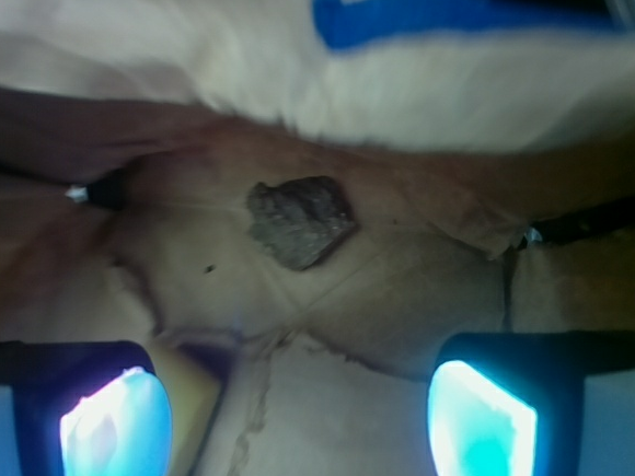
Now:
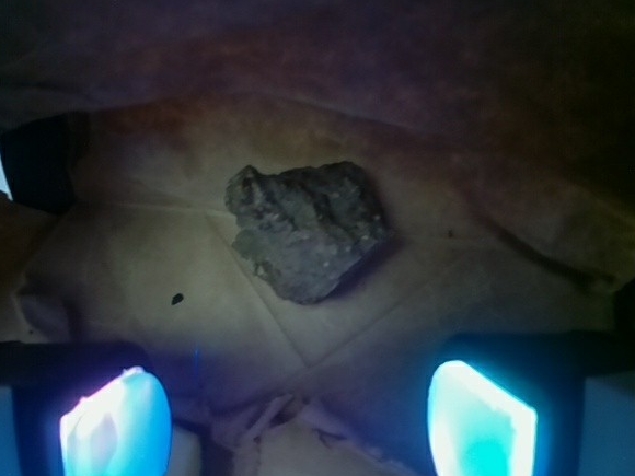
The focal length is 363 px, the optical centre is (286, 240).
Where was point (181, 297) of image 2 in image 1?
[212, 268]
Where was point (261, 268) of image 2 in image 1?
[268, 248]
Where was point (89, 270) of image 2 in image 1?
[146, 251]
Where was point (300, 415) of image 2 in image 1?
[295, 341]
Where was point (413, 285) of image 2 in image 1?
[368, 257]
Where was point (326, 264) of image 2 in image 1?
[311, 245]
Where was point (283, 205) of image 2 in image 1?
[284, 209]
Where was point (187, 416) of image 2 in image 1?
[221, 344]
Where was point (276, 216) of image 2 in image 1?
[280, 216]
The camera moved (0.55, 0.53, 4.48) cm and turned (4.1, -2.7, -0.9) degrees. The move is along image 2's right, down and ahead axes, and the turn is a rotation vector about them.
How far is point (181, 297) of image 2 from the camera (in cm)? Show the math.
In image 1: (212, 268)
Lens distortion: small
Without the rotation = (212, 268) rotated by (-4.1, 2.7, 0.9) degrees = (229, 293)
Shift in x = 229 - 181 = 48 px
Pixels from centre = 229 - 286 = -57 px
Depth = (focal length * move right - pixels from centre * move ahead) / shift = (363 * 0.55 - (-57) * 4.48) / 48 = (199.65 - (-255.36)) / 48 = 455.01 / 48 = 9.5 cm
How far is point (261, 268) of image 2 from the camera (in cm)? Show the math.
In image 1: (268, 248)
Lens distortion: small
Without the rotation = (268, 248) rotated by (-4.1, 2.7, 0.9) degrees = (285, 274)
Shift in x = 285 - 261 = 24 px
Pixels from centre = 285 - 286 = -1 px
Depth = (focal length * move right - pixels from centre * move ahead) / shift = (363 * 0.55 - (-1) * 4.48) / 24 = (199.65 - (-4.48)) / 24 = 204.13 / 24 = 8.5 cm
